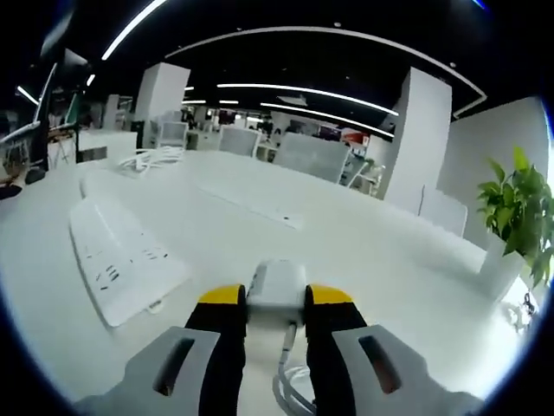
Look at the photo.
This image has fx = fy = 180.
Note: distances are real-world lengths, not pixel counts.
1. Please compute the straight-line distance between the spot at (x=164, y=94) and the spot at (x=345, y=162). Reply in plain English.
From the spot at (x=164, y=94) to the spot at (x=345, y=162) it is 4.29 m.
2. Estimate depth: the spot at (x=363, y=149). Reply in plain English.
The distance between the lens and the spot at (x=363, y=149) is 3.43 m.
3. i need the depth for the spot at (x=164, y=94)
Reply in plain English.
The spot at (x=164, y=94) lies at roughly 3.01 m from the camera.
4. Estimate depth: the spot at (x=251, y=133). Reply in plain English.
In camera coordinates, the spot at (x=251, y=133) has a depth of 1.81 m.
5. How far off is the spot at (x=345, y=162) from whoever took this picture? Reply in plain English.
The range from the camera to the spot at (x=345, y=162) is 0.94 m.
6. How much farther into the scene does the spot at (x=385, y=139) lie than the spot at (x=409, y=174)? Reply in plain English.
The front-to-back separation from the spot at (x=409, y=174) back to the spot at (x=385, y=139) is 1.34 m.
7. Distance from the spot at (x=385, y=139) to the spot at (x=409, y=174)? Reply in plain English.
The vector from the spot at (x=409, y=174) to the spot at (x=385, y=139) has a length of 1.81 m.
